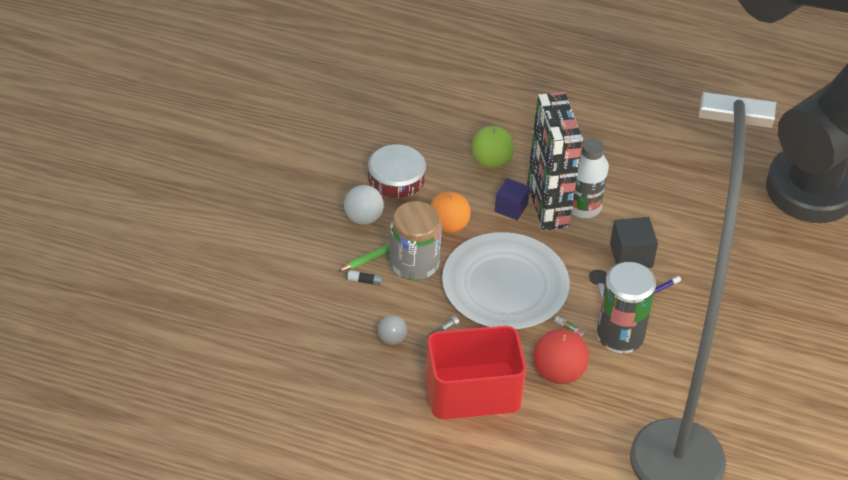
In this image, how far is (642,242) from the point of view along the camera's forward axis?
238.5cm

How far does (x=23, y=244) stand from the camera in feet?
7.897

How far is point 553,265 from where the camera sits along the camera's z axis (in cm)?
240.3

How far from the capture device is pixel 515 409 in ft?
7.350

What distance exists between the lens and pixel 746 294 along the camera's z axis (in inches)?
94.36

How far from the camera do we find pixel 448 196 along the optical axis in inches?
95.50

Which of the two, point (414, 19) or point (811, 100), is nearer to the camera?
point (811, 100)

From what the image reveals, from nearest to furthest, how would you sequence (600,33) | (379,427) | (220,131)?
(379,427), (220,131), (600,33)

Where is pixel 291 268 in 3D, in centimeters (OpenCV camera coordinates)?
(-18.7, 4.0, 239.6)

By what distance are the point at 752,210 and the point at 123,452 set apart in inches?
38.63

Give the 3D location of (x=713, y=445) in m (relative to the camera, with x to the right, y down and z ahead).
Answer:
(0.375, 0.266, 2.199)

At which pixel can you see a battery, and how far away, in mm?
[364,277], 2373 mm

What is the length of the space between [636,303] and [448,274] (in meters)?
0.289

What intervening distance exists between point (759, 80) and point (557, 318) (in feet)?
2.015

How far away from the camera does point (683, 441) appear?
2156 millimetres

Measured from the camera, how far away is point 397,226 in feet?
7.632

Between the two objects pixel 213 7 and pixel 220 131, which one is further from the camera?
pixel 213 7

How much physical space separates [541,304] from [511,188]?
0.199 m
